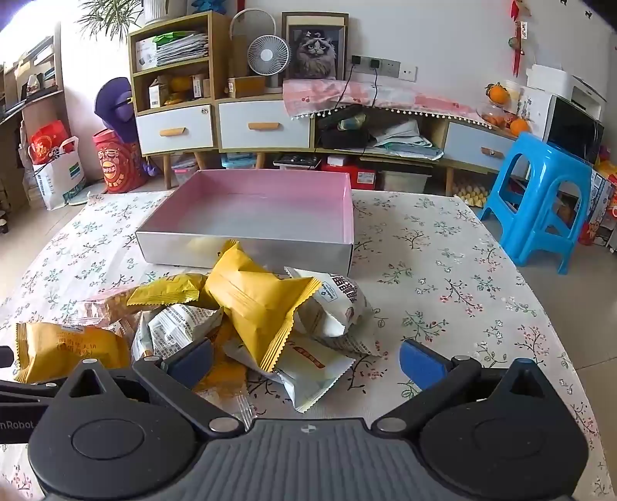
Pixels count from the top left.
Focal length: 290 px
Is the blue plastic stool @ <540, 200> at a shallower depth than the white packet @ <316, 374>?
No.
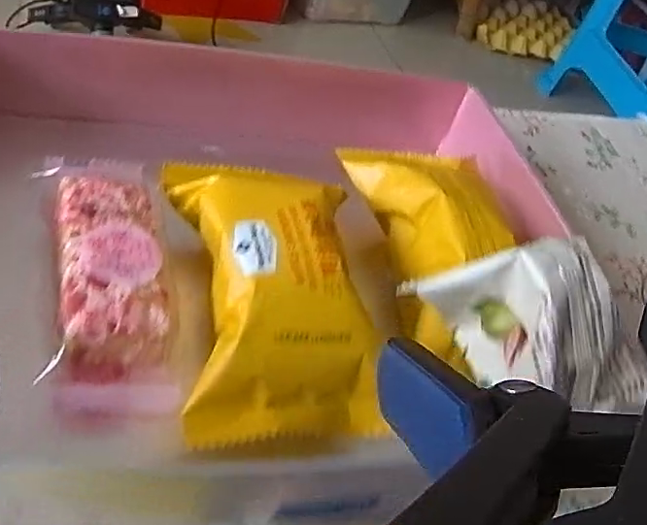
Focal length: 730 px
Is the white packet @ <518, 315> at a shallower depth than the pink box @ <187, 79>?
Yes.
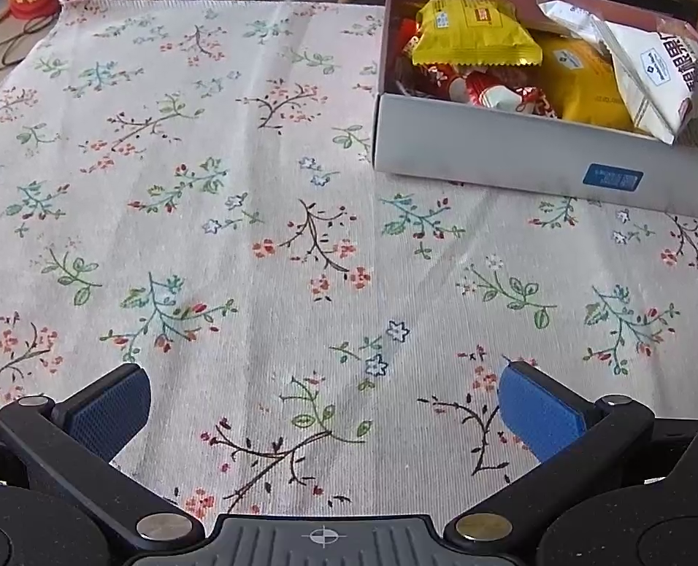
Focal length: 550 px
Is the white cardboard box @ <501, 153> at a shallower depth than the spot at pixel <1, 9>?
Yes.
